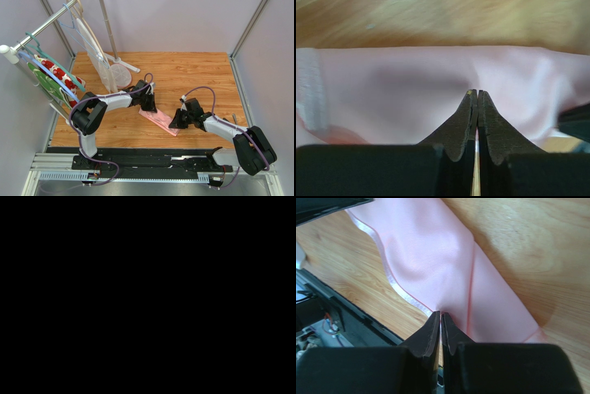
- Relative to the hand, does the paler stitched hem at pixel 312,92 fall on the left or right?
- Left.
